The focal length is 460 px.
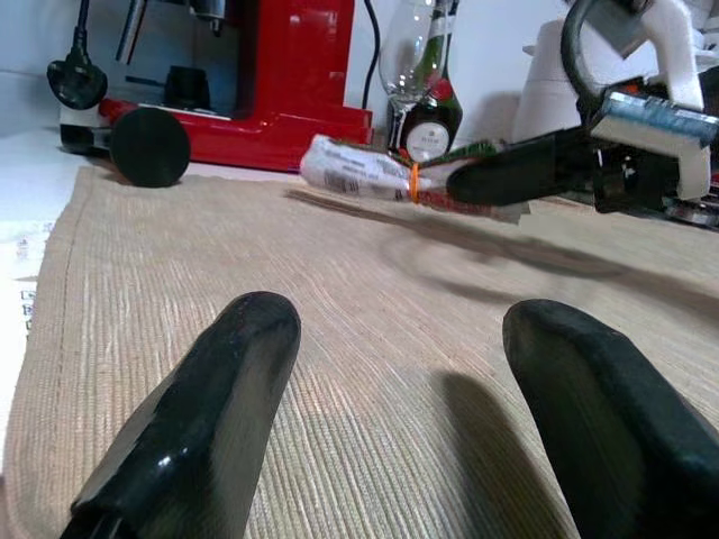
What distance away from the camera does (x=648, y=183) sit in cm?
19.8

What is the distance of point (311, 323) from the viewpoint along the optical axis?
0.462ft

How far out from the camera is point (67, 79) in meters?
0.412

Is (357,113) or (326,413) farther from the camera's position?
(357,113)

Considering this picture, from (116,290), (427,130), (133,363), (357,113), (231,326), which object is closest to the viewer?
(231,326)

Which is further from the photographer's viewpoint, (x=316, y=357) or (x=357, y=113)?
(x=357, y=113)

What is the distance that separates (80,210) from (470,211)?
0.205m

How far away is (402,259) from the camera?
0.221m

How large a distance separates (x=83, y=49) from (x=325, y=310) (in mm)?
427

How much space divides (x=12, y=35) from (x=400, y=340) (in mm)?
613

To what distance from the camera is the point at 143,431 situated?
59 millimetres

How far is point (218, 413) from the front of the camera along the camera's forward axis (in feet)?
0.201

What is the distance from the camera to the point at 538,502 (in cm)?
8.4

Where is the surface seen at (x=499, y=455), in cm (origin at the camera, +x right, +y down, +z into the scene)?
(2.8, 3.9, 9.4)

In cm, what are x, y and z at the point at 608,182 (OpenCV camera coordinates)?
(11.1, -4.0, 20.7)

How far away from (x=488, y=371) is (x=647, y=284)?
17.3 cm

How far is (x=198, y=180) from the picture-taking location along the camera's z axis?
0.331 metres

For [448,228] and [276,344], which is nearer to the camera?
[276,344]

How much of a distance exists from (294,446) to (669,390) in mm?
65

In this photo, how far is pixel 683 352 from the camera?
166 millimetres

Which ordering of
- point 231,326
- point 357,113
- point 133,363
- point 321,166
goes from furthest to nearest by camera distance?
1. point 357,113
2. point 321,166
3. point 133,363
4. point 231,326

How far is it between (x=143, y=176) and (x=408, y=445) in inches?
9.79

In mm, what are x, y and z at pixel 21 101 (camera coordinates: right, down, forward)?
(-405, -199, 527)
